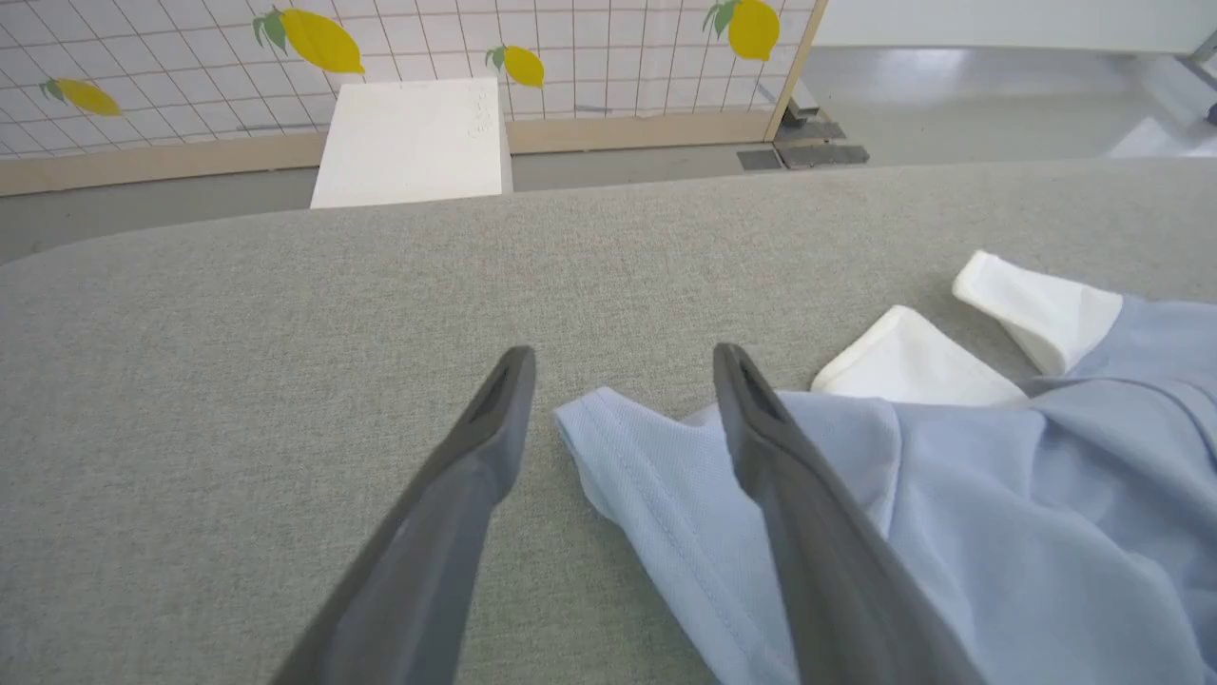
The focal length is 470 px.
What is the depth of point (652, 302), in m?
0.223
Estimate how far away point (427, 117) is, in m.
0.631
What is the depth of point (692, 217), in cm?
26.1
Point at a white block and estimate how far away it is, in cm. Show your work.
Location: (415, 144)
Endpoints: (325, 146), (505, 137)
Apparent span = √((505 - 325)² + (146 - 137)²) = 180 px
Physical span ≈ 23.3 cm
Depth = focal length × physical span / apparent span = 470 × 23.3 / 180 = 60.8 cm
